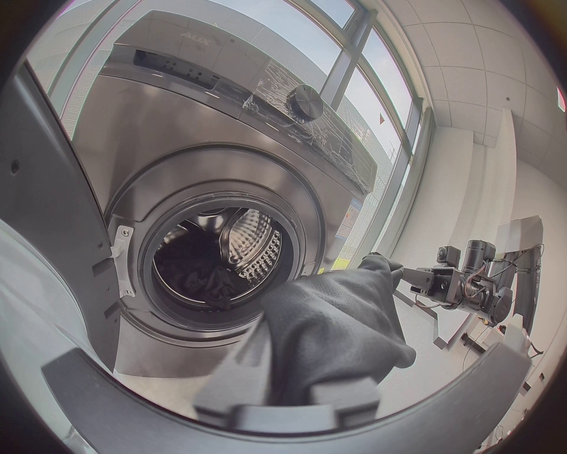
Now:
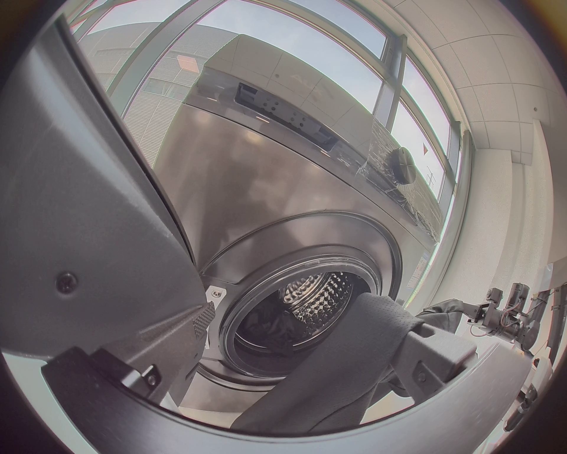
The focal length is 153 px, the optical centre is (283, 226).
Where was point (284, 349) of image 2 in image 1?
[222, 302]
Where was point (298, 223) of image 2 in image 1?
[186, 157]
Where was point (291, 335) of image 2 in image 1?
[231, 290]
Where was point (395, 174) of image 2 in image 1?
[293, 109]
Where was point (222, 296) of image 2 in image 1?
[130, 235]
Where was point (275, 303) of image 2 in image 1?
[212, 260]
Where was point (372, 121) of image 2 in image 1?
[269, 62]
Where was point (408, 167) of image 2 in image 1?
[313, 103]
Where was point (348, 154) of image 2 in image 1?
[232, 91]
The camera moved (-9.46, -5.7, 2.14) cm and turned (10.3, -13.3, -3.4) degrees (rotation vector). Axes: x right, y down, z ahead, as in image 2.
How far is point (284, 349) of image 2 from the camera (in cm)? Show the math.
Same point in image 1: (222, 302)
Lens distortion: too large to triangulate
Estimated depth ≈ 32.7 cm
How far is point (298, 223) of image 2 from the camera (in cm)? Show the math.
Same point in image 1: (186, 157)
Lens distortion: too large to triangulate
Estimated depth ≈ 18.2 cm
